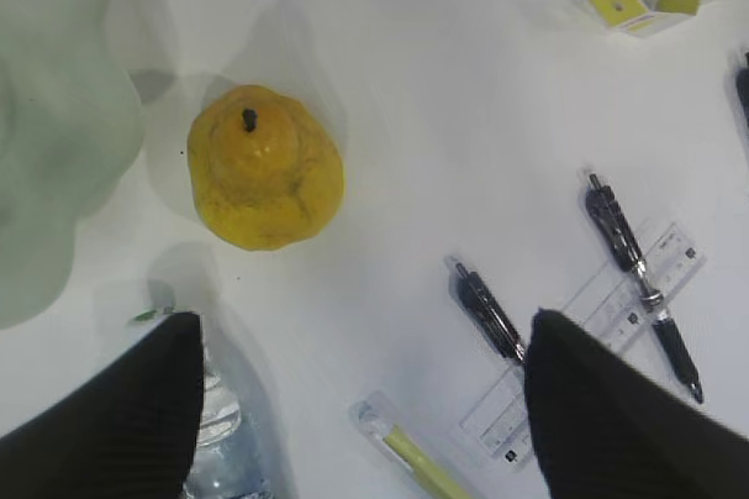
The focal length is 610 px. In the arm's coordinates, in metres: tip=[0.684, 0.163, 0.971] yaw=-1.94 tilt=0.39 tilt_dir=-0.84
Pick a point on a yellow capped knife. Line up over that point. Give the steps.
Yellow capped knife: at (434, 477)
Spot straight below the gripper: (290, 250)
Error right in the picture ≈ 0.075 m
Error up in the picture ≈ -0.117 m
Picture right, in the arm's axes = (cos(yaw), sin(yaw)) = (cos(-1.94), sin(-1.94)) = (-0.361, -0.933)
Picture up, in the arm's axes = (-sin(yaw), cos(yaw)) = (0.933, -0.361)
Move = error right * picture right + error up * picture up = 0.075 * (-0.361, -0.933) + (-0.117) * (0.933, -0.361) = (-0.136, -0.028) m
Target = tip + move = (0.684, 0.163) + (-0.136, -0.028) = (0.548, 0.135) m
Length of the move = sqrt((-0.136)^2 + (-0.028)^2) = 0.139 m
Lined up before moving (within 0.02 m)? 0.139 >= 0.02, so no
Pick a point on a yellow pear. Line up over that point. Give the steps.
Yellow pear: at (265, 167)
Spot straight below the gripper: (290, 250)
Error right in the picture ≈ -0.016 m
Error up in the picture ≈ 0.040 m
Picture right, in the arm's axes = (cos(yaw), sin(yaw)) = (cos(-1.94), sin(-1.94)) = (-0.361, -0.933)
Picture up, in the arm's axes = (-sin(yaw), cos(yaw)) = (0.933, -0.361)
Move = error right * picture right + error up * picture up = -0.016 * (-0.361, -0.933) + 0.040 * (0.933, -0.361) = (0.043, 0.000) m
Target = tip + move = (0.684, 0.163) + (0.043, 0.000) = (0.727, 0.163) m
Length of the move = sqrt(0.043^2 + 0.000^2) = 0.043 m
Lined up before moving (within 0.02 m)? 0.043 >= 0.02, so no
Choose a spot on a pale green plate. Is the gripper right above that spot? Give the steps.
Pale green plate: at (15, 204)
Spot straight below the gripper: (290, 250)
Error right in the picture ≈ -0.127 m
Error up in the picture ≈ 0.023 m
Picture right, in the arm's axes = (cos(yaw), sin(yaw)) = (cos(-1.94), sin(-1.94)) = (-0.361, -0.933)
Picture up, in the arm's axes = (-sin(yaw), cos(yaw)) = (0.933, -0.361)
Move = error right * picture right + error up * picture up = -0.127 * (-0.361, -0.933) + 0.023 * (0.933, -0.361) = (0.067, 0.110) m
Target = tip + move = (0.684, 0.163) + (0.067, 0.110) = (0.751, 0.273) m
Length of the move = sqrt(0.067^2 + 0.110^2) = 0.129 m
Lined up (within 0.02 m)? 0.129 >= 0.02, so no
